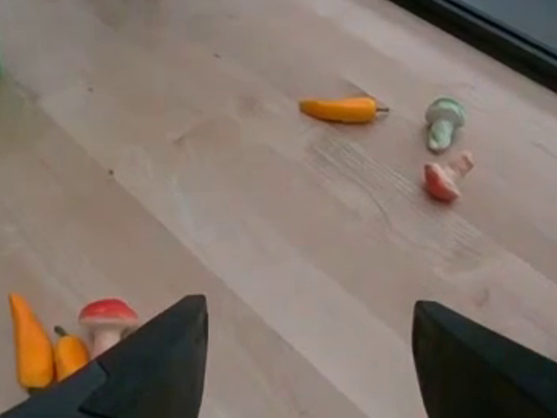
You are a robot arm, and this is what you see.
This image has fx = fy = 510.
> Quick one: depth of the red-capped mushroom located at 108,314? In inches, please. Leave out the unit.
9.9
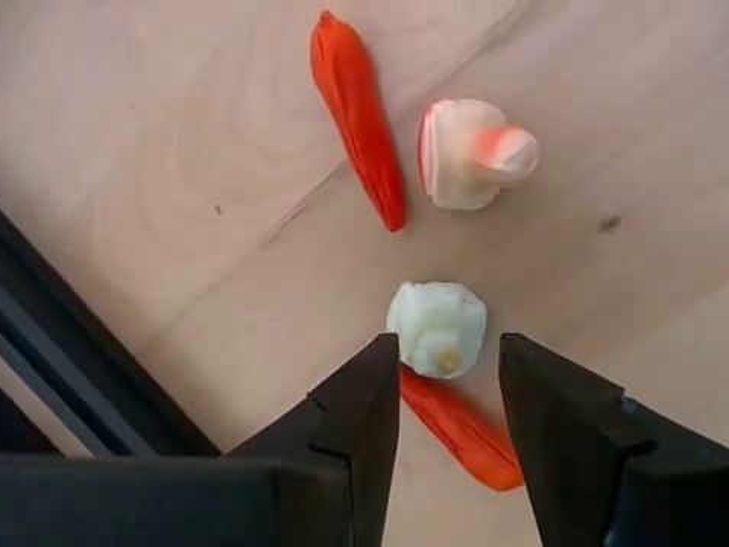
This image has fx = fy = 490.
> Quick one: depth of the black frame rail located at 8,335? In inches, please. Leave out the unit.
6.4
